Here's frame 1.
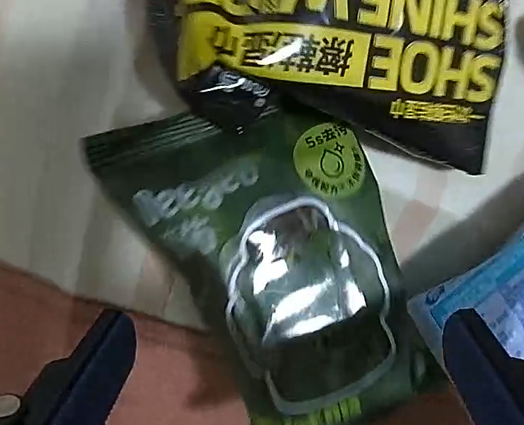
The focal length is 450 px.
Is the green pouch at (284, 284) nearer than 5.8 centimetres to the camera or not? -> no
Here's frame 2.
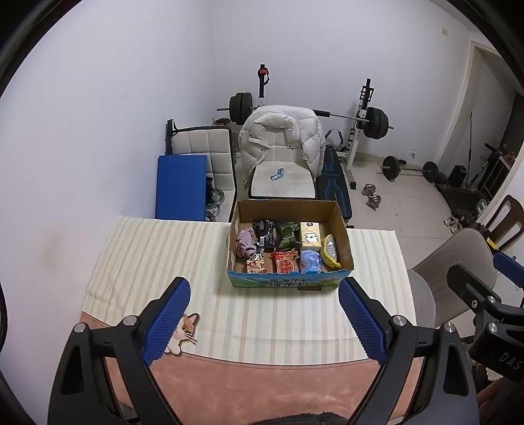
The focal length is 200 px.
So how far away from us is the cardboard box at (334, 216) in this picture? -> ~61.4 centimetres
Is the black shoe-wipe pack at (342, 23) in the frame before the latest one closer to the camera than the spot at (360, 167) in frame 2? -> yes
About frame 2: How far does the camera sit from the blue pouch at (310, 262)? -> ~54.4 centimetres
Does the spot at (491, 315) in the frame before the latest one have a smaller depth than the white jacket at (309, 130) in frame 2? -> yes
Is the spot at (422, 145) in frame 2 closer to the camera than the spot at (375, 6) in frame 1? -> no
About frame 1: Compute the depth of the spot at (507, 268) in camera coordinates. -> ~12.9 centimetres
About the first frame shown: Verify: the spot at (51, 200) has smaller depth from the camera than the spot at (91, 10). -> no
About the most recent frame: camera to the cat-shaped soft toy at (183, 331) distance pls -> ~45.8 centimetres
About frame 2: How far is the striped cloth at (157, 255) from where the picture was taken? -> ~60.6 centimetres
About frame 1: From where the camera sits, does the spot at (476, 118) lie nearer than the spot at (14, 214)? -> yes
